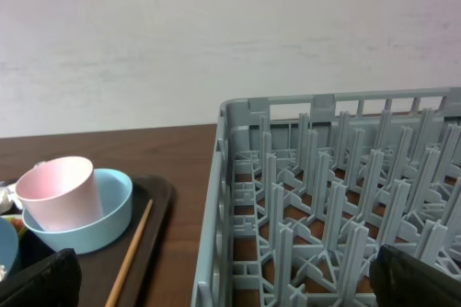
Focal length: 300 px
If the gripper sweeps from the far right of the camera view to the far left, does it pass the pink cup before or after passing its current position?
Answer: after
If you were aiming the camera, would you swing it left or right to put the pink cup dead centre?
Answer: left
